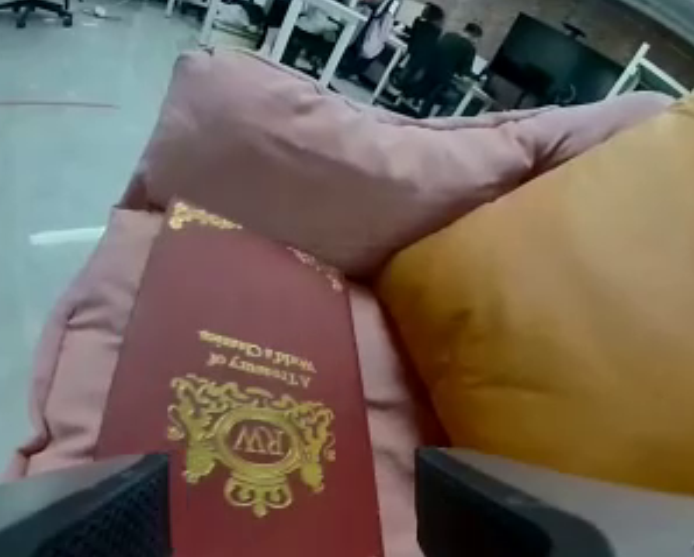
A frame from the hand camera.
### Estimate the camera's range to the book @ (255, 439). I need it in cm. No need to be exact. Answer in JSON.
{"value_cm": 18}

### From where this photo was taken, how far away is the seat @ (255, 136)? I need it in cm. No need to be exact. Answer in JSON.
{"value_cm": 28}

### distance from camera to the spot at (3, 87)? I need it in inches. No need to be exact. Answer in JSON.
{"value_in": 38}

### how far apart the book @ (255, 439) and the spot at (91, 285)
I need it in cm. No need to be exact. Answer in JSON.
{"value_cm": 19}

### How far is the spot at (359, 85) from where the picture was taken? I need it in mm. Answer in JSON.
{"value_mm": 4390}

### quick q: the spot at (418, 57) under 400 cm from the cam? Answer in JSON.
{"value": true}

